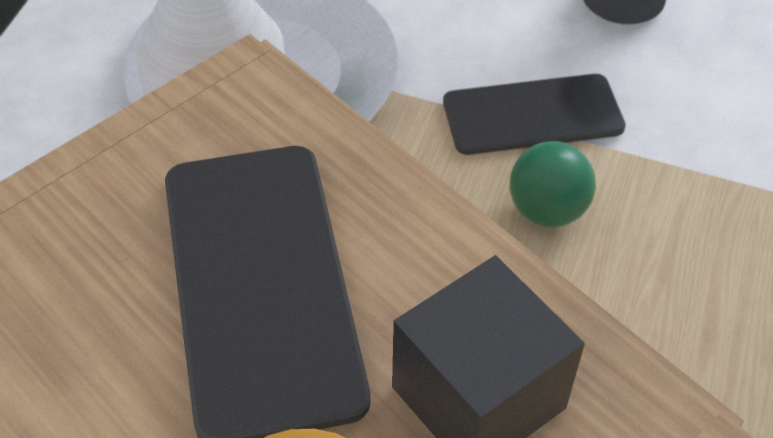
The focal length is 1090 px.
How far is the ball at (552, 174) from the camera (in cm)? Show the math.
Physical span ~ 6.4 cm
Edge pixels: (552, 141), (552, 226)
Span in pixels = 226 - 141 = 85 px
Depth = focal length * physical span / span in pixels = 1090 * 6.4 / 85 = 82.1 cm
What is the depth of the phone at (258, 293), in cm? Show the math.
Physical span ~ 6.8 cm
Edge pixels: (180, 305), (343, 282)
Span in pixels = sqrt((343 - 180)**2 + (305 - 282)**2) = 165 px
Depth = focal length * physical span / span in pixels = 1090 * 6.8 / 165 = 44.9 cm
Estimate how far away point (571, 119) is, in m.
0.924
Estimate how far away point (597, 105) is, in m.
0.934
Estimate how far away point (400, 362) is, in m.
0.416
